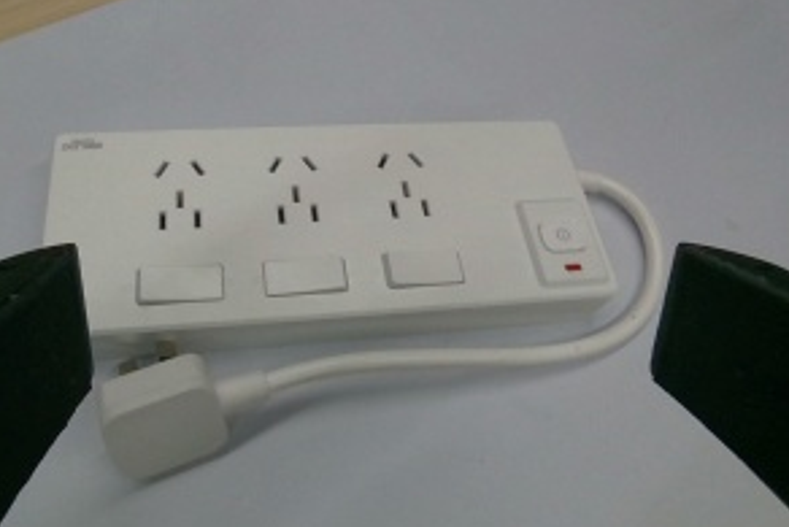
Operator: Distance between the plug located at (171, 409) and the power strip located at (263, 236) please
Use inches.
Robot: 2.8 inches
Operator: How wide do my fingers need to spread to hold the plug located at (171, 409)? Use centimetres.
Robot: 5.2 centimetres
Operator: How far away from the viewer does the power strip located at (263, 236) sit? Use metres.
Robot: 0.218 metres
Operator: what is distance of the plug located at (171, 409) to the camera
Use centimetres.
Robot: 17.8 centimetres
